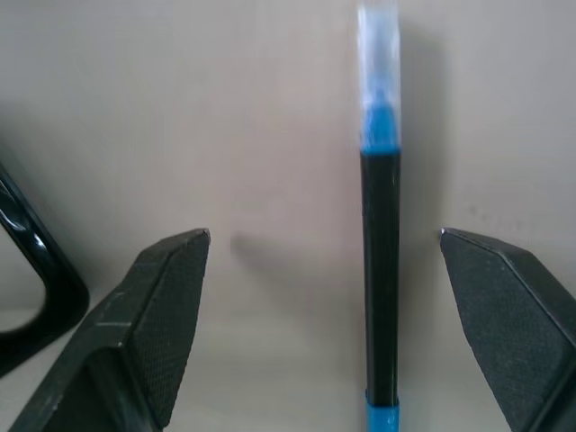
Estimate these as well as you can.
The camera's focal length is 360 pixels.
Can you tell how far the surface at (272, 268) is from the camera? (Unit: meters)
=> Depth: 0.111 meters.
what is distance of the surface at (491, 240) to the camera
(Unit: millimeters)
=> Maybe 86 millimeters.
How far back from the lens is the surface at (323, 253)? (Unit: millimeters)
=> Approximately 108 millimeters.
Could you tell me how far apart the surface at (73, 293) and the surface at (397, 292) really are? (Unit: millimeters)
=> Best guess: 104 millimeters.
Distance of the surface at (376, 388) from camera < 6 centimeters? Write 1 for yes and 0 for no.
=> 0
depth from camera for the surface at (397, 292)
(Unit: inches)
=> 4.0 inches.
